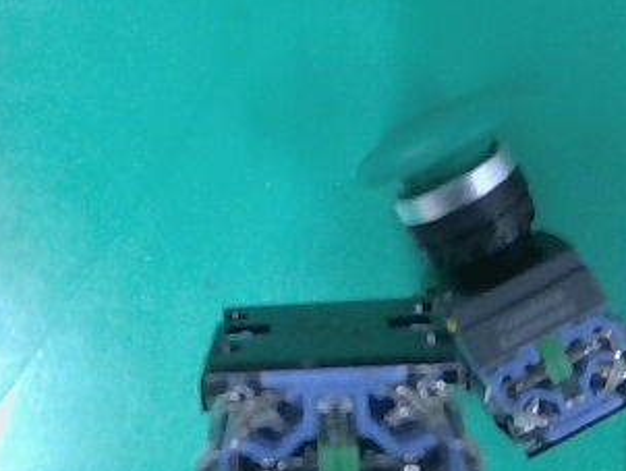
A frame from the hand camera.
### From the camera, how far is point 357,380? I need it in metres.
Its depth is about 0.133 m.

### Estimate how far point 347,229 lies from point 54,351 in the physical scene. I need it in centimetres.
Best guess: 8.2 cm.

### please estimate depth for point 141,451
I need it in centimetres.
Approximately 25.0 cm.

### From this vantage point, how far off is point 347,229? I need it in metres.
0.245 m.

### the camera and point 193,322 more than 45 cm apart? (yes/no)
No.

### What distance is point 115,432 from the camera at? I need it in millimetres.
The camera is 249 mm from point 115,432.

